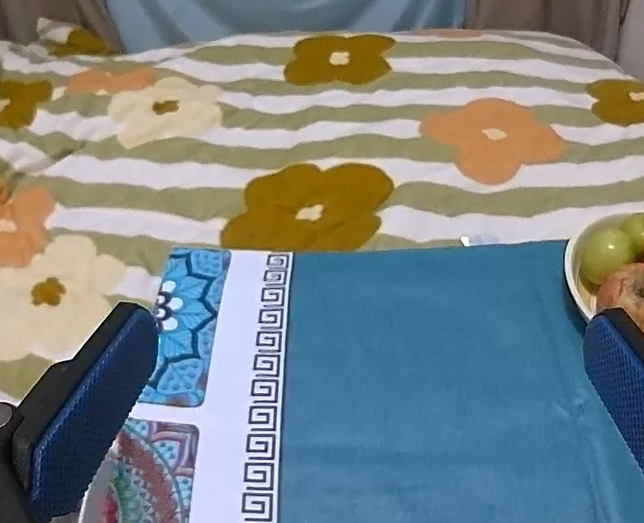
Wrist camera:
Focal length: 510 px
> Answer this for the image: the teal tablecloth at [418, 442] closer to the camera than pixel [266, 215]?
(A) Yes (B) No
A
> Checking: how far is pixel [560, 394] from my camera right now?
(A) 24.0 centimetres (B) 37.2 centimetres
B
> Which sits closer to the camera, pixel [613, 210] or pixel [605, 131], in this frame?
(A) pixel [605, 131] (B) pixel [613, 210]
B
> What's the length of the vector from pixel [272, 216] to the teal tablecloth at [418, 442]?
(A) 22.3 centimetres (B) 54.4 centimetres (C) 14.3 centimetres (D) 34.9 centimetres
B
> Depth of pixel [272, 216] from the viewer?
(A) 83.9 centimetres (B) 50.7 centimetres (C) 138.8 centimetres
A
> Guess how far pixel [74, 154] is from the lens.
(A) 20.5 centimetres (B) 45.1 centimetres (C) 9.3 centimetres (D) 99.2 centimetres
D
